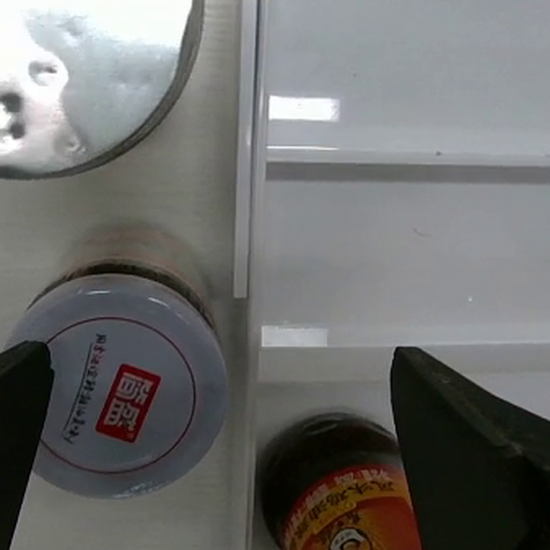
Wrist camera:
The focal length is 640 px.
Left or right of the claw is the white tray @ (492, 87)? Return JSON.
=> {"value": "right"}
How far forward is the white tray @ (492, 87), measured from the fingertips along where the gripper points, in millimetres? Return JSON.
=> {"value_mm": 136}
